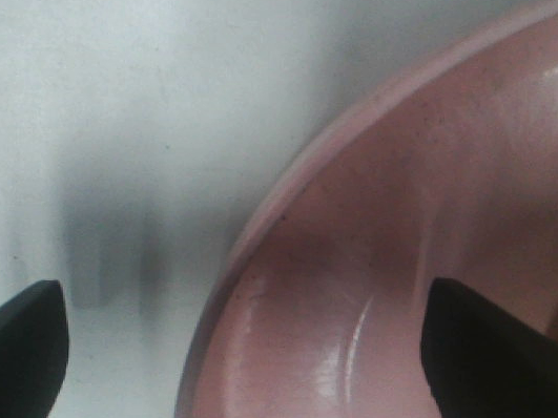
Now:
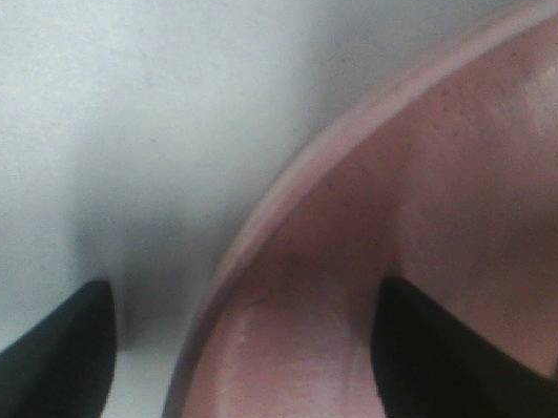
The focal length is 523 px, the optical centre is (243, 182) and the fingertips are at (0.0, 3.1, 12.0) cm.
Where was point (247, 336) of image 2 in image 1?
[252, 328]
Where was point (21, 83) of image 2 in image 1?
[52, 96]
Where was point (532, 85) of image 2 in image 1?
[502, 97]
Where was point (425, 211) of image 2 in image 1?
[412, 208]
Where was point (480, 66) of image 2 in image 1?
[451, 81]
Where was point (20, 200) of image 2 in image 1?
[48, 201]
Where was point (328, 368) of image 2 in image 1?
[325, 355]
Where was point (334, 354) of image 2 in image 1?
[330, 342]
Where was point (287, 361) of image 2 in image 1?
[289, 352]
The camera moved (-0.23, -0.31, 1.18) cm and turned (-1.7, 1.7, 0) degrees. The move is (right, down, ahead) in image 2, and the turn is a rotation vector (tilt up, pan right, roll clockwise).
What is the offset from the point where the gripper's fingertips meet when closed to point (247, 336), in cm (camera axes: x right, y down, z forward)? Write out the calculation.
In image 1: (252, 328)
Lens distortion: small
With the camera's turn undone = (252, 328) rotated by (1.7, -1.7, 0) degrees = (236, 311)
Disparity in y = 311 − 336 = -25 px
Pixels from centre = 311 − 182 = 129 px
Depth = (focal length × move down − pixels from centre × move ahead) ÷ disparity = (523 × (-0.31) − 129 × 1.18) ÷ (-25) = (-162.13 − 152.22) ÷ (-25) = -314.35 ÷ (-25) = 12.6 cm
Right of the camera = (x − centre x) × depth ÷ focal length = (247 − 243) × 12.6 ÷ 523 = 0.1 cm
Down from the camera = (y − centre y) × depth ÷ focal length = (336 − 182) × 12.6 ÷ 523 = 3.7 cm
Offset = (right, down, depth) − fingertips = (0.1, 3.7, 12.6) − (0.0, 3.1, 12.0) = (0.1, 0.6, 0.6) cm
Would the fingertips close on that exact spot? yes
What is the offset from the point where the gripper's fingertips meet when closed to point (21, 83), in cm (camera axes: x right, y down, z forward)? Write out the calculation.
In image 1: (52, 96)
Lens distortion: small
With the camera's turn undone = (52, 96) rotated by (1.7, -1.7, 0) degrees = (33, 79)
Disparity in x = 33 − 21 = 12 px
Pixels from centre = 33 − 243 = -210 px
Depth = (focal length × move right − pixels from centre × move ahead) ÷ disparity = (523 × (-0.23) − (-210) × 1.18) ÷ 12 = (-120.29 − (-247.8)) ÷ 12 = 127.51 ÷ 12 = 10.6 cm
Right of the camera = (x − centre x) × depth ÷ focal length = (21 − 243) × 10.6 ÷ 523 = -4.5 cm
Down from the camera = (y − centre y) × depth ÷ focal length = (83 − 182) × 10.6 ÷ 523 = -2.0 cm
Offset = (right, down, depth) − fingertips = (-4.5, -2.0, 10.6) − (0.0, 3.1, 12.0) = (-4.5, -5.1, -1.4) cm
Would the fingertips close on that exact spot? no
